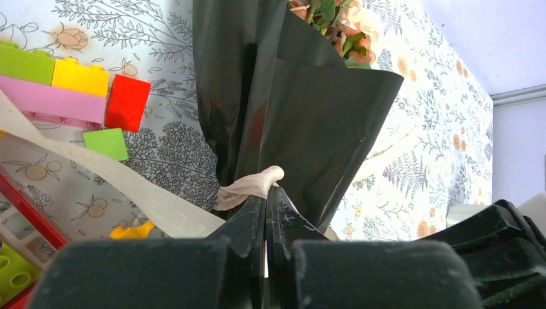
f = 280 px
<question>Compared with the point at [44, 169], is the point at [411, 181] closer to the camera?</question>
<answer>No.</answer>
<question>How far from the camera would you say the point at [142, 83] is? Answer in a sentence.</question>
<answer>Seen from the camera, the point at [142, 83] lies at a depth of 8.3in.</answer>
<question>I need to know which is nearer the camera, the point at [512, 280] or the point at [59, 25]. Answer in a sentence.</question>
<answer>Of the point at [512, 280] and the point at [59, 25], the shallower in depth is the point at [512, 280].</answer>
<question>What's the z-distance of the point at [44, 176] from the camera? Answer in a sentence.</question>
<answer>In camera coordinates, the point at [44, 176] has a depth of 7.8in.</answer>
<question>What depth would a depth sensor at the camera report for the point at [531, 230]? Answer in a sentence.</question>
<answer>The distance from the camera to the point at [531, 230] is 7.1in.</answer>
